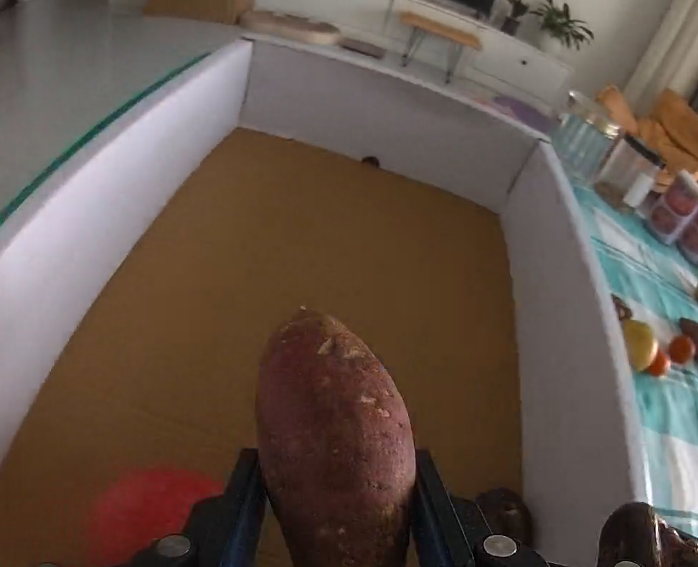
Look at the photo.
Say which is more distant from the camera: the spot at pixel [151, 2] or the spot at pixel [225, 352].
the spot at pixel [151, 2]

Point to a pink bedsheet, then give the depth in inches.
no pink bedsheet visible

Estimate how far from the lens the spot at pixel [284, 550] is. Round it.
7 in

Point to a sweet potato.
[335, 476]

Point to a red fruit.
[151, 504]

